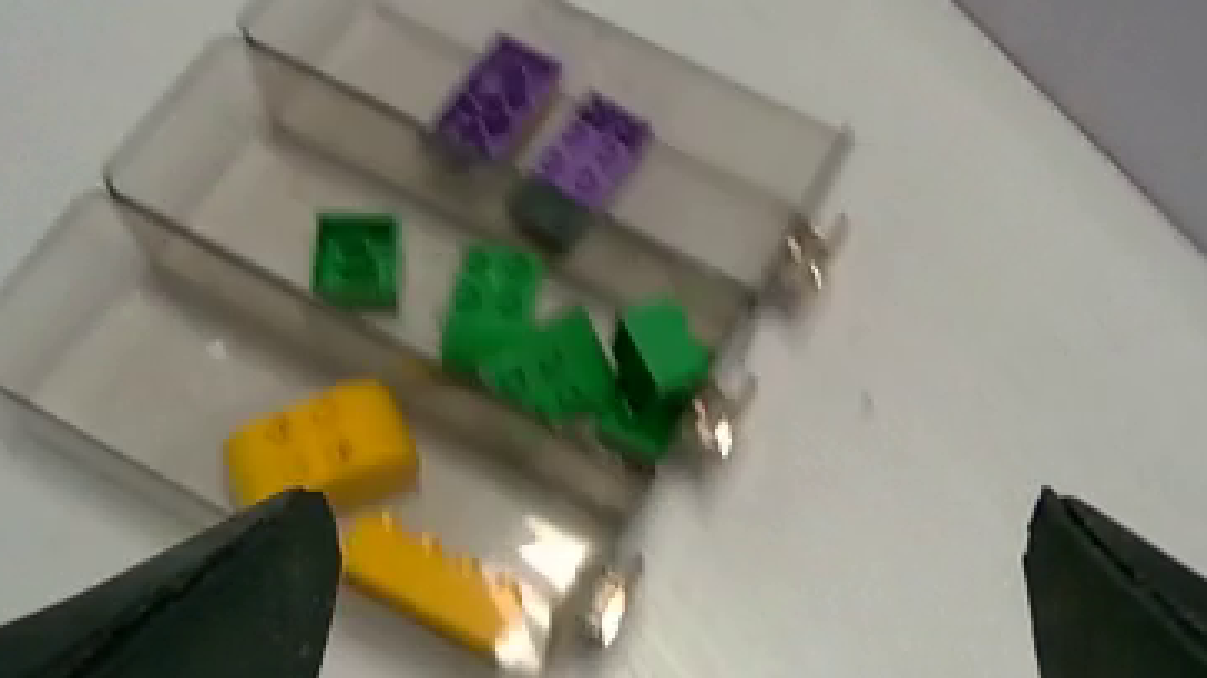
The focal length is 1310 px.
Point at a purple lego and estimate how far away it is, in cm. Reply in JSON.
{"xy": [510, 84], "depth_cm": 53.3}
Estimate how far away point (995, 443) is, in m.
0.523
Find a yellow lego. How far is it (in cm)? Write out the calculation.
Pixel: (340, 443)
Edges: (230, 484), (403, 426)
Size in the image = √((403 - 230)² + (484 - 426)²) = 182 px
Real size ≈ 6.1 cm
Distance = focal length · real size / size in the image = 1310 · 6.1 / 182 = 43.9 cm
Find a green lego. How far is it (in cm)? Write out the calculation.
Pixel: (354, 244)
Edges: (314, 260), (397, 260)
Size in the image = 397 - 314 = 83 px
Real size ≈ 3.3 cm
Distance = focal length · real size / size in the image = 1310 · 3.3 / 83 = 52.1 cm
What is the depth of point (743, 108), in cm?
51.3
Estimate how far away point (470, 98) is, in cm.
53.3
